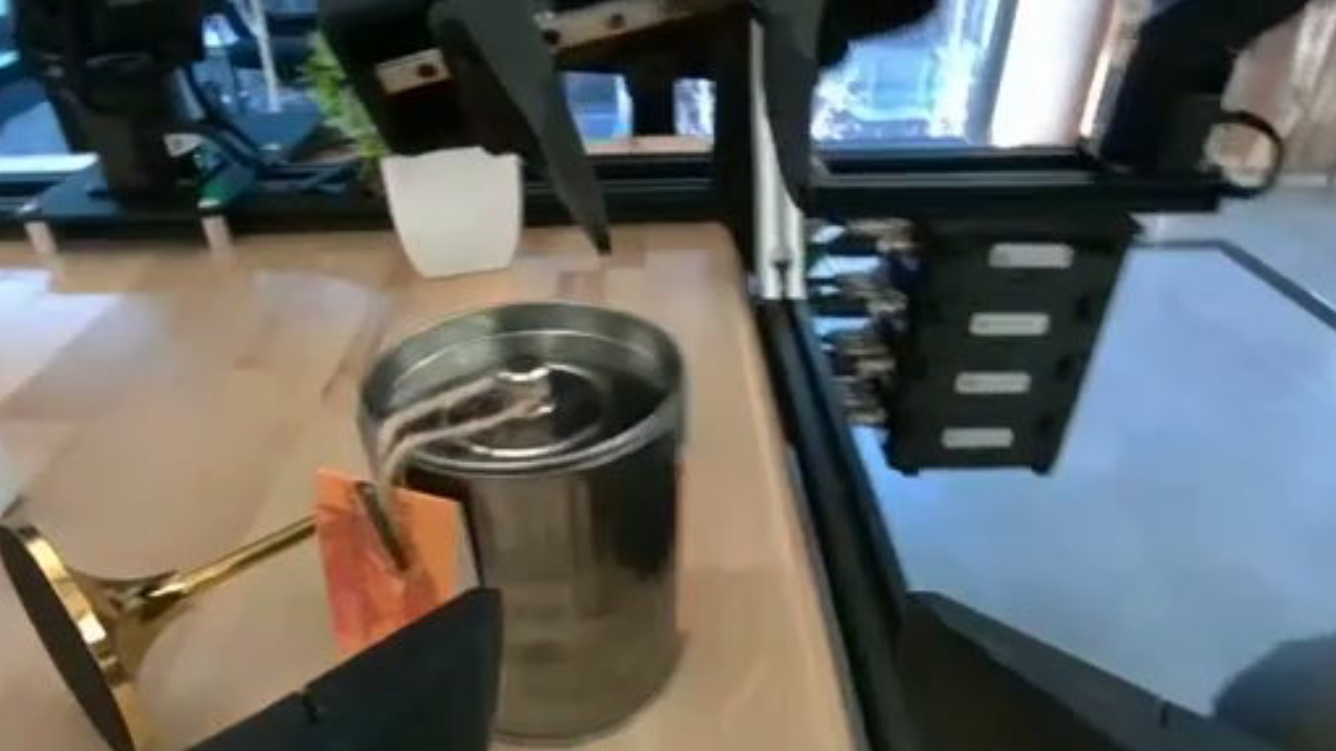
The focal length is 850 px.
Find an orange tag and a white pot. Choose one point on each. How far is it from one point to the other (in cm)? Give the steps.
Orange tag: pixel (381, 597), depth: about 19.0 cm
White pot: pixel (458, 185), depth: about 42.4 cm
Difference in the image plane: about 17.5 cm
Depth difference = 42.4 - 19.0 = 23.4 cm
Straight-line distance = sqrt(difference in the image plane^2 + depth difference^2) = sqrt(17.5^2 + 23.4^2) = 29.2 cm
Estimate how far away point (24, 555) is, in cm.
19.4
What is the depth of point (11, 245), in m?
0.51
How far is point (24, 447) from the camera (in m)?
0.34
